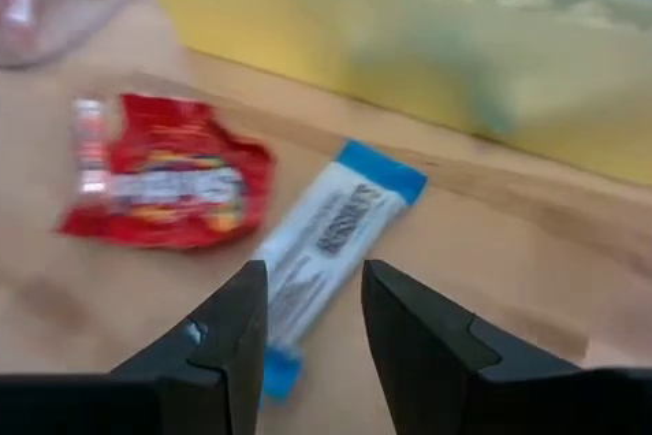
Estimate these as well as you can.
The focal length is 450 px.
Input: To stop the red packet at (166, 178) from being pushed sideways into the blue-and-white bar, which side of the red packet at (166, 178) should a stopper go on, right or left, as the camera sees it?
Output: right
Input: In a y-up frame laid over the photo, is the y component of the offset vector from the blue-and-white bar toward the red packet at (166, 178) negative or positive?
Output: positive
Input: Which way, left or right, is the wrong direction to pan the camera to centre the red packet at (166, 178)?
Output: right
